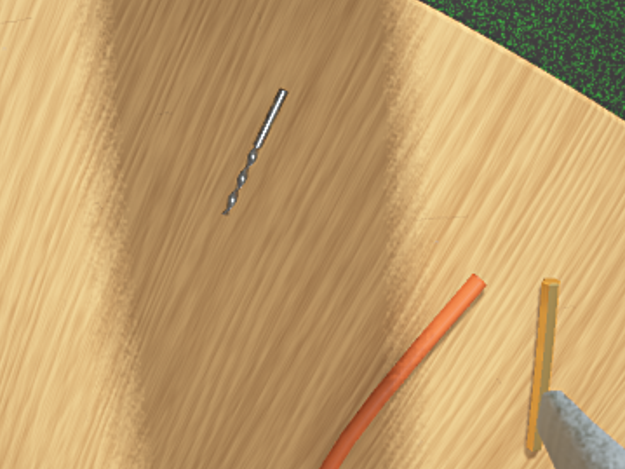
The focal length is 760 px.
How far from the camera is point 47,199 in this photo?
0.867 ft

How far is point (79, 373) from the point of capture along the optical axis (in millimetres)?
287

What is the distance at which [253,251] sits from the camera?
0.274 m

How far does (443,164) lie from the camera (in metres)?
0.266

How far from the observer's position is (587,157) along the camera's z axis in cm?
26.7

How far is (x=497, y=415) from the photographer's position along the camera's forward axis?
301mm

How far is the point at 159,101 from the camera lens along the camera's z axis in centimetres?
25.5

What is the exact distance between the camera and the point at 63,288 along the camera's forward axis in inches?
10.85
